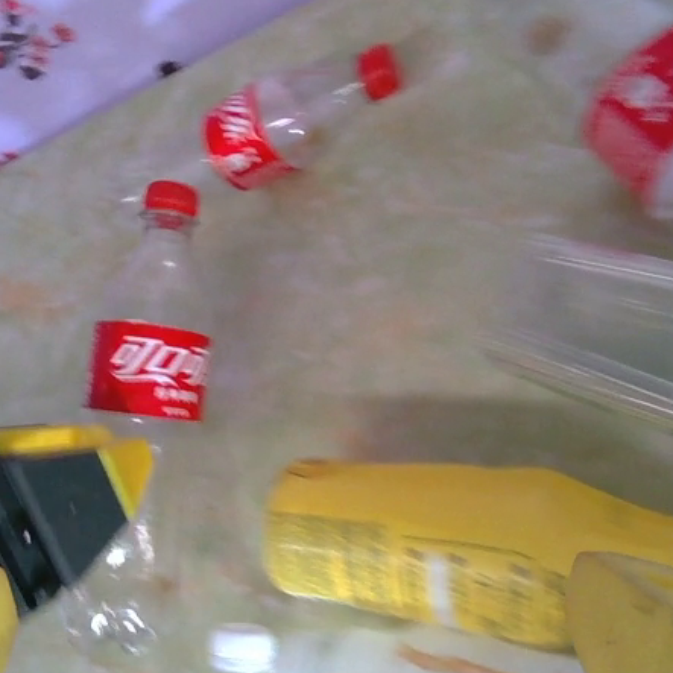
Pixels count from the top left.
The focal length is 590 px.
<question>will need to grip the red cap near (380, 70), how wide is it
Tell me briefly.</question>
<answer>Best guess: 24 mm.</answer>
